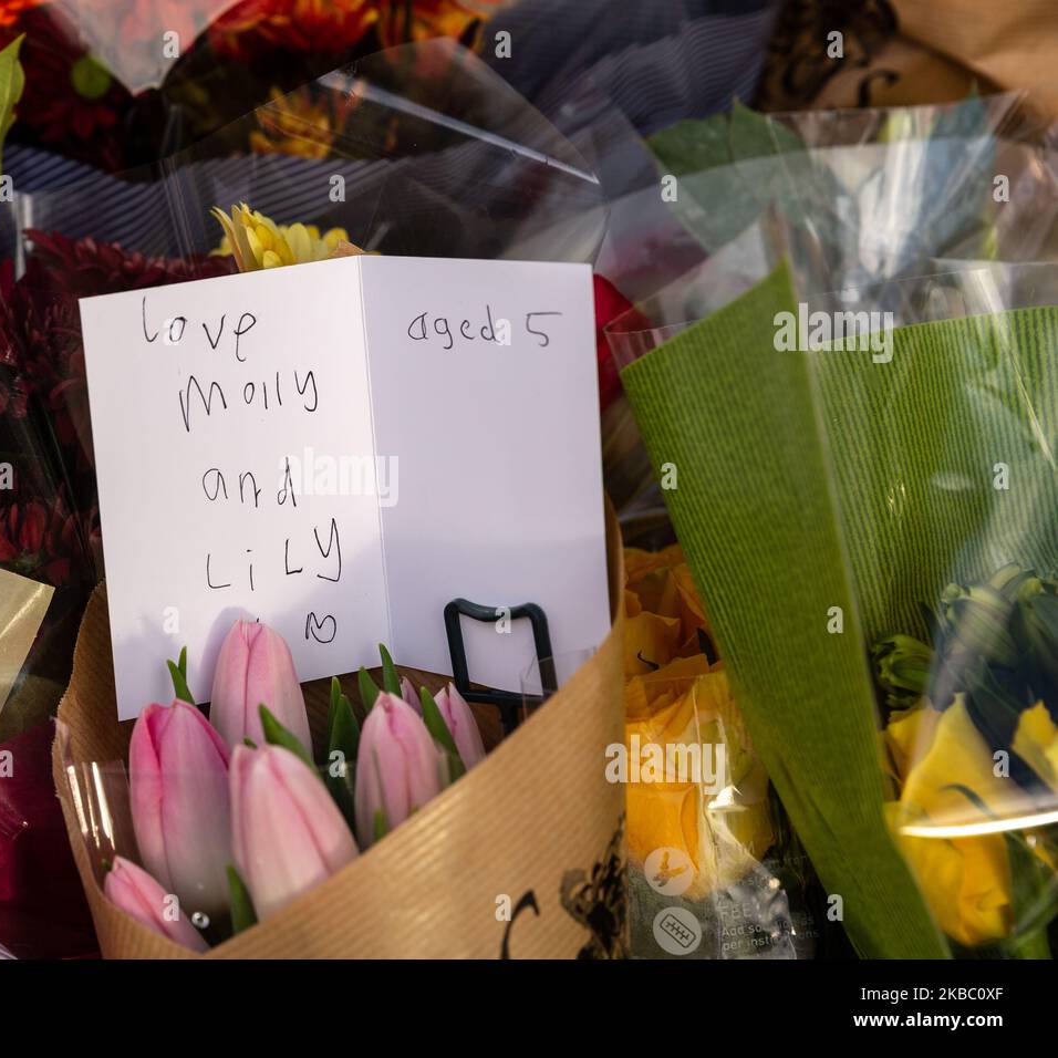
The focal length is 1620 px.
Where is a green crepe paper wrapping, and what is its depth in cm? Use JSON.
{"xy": [800, 572], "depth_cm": 51.3}
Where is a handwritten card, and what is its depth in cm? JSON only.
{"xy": [348, 464], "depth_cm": 58.1}
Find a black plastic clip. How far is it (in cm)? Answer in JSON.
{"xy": [495, 616], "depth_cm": 57.5}
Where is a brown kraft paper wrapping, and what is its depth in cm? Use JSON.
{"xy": [438, 858], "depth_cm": 47.1}
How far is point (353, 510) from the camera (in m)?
0.581
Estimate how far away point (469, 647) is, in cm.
58.3
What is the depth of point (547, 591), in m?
0.582
